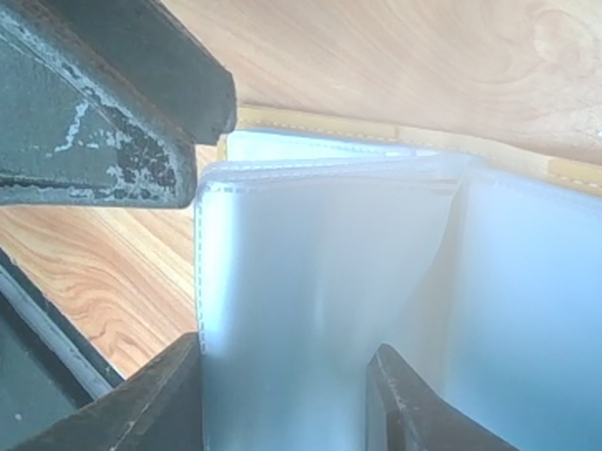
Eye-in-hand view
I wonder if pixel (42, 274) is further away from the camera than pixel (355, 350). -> yes
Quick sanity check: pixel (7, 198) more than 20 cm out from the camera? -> no
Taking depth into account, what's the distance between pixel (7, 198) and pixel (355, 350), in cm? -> 6.9 cm
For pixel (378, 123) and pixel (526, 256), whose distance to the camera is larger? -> pixel (378, 123)
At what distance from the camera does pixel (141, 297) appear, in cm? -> 24.6 cm
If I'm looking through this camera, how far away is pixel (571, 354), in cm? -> 12.3 cm
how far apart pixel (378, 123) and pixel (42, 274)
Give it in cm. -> 18.3 cm
